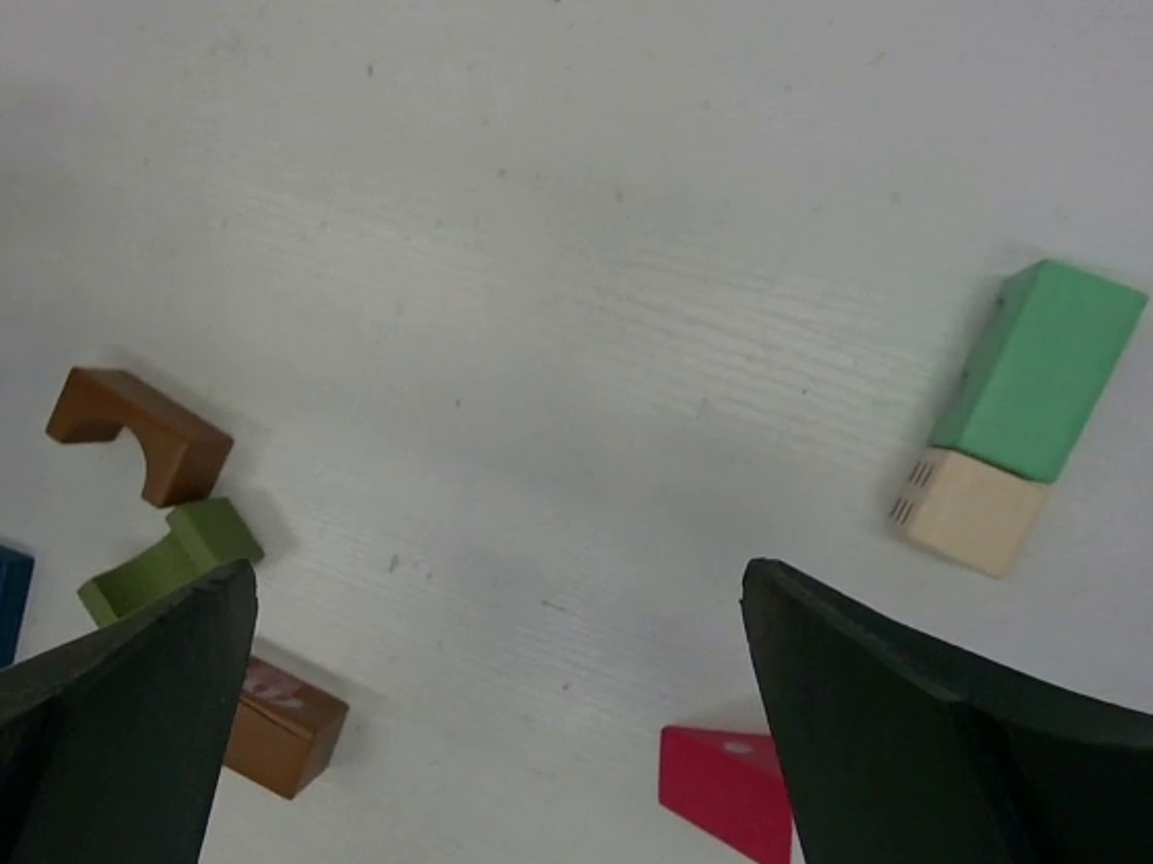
Input: For a loop over y counting down from height-1 in top-left-origin pixel coordinates, which is reached first, the pale block at pixel x=964, y=510 or the green block at pixel x=1042, y=363? Answer in JSON.
Output: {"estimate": "the pale block"}
Input: If this photo were turned upside down, which would then appear higher in it: the pale block at pixel x=964, y=510 or the green block at pixel x=1042, y=363? Answer in JSON.
Output: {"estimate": "the pale block"}
